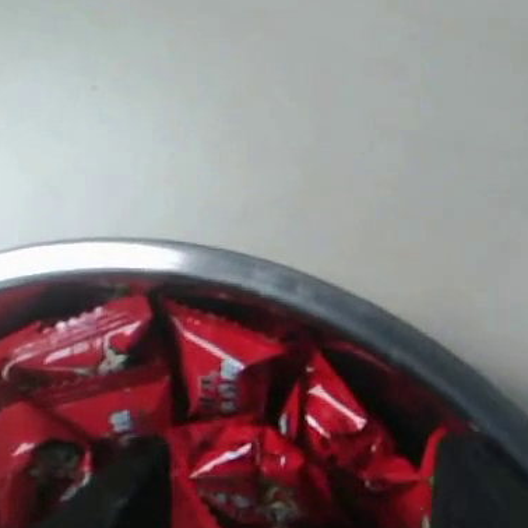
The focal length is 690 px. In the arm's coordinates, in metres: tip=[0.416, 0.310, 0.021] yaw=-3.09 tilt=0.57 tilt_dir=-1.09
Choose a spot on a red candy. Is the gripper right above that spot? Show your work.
Red candy: pixel (92, 344)
Spot straight below the gripper: (318, 479)
Error right in the picture ≈ -0.049 m
Error up in the picture ≈ 0.026 m
Picture right, in the arm's axes = (cos(yaw), sin(yaw)) = (cos(-3.09), sin(-3.09)) = (-0.999, -0.052)
Picture up, in the arm's axes = (-sin(yaw), cos(yaw)) = (0.052, -0.999)
Move = error right × picture right + error up × picture up = -0.049 × (-0.999, -0.052) + 0.026 × (0.052, -0.999) = (0.050, -0.023) m
Goal = tip + move = (0.416, 0.310) + (0.050, -0.023) = (0.466, 0.287) m
Distance to move = √(0.050² + (-0.023)²) = 0.055 m
Lined up (within 0.02 m)? 0.055 ≥ 0.02, so no
